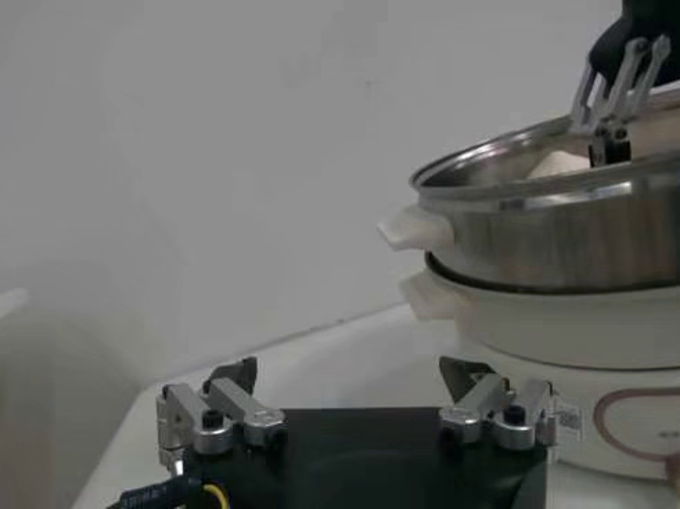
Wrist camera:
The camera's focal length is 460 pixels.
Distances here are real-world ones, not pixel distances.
the spot at pixel x=448, y=170 to the spot at pixel x=384, y=46 dist: 0.26 meters
measured depth of the spot at pixel x=384, y=46: 0.61 meters
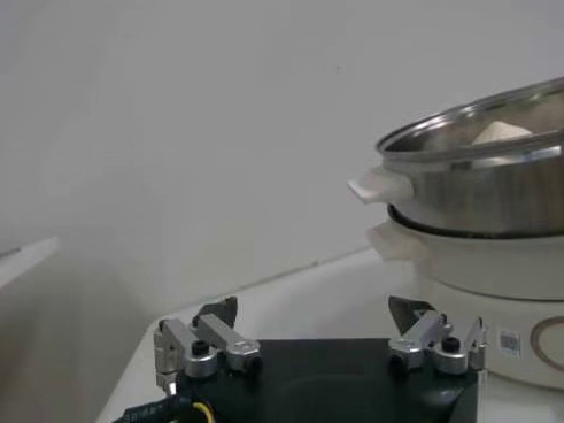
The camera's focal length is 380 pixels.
the spot at pixel x=136, y=143 to the spot at pixel x=191, y=121 dist: 0.10 meters
measured depth of the spot at pixel x=228, y=37: 0.60 meters
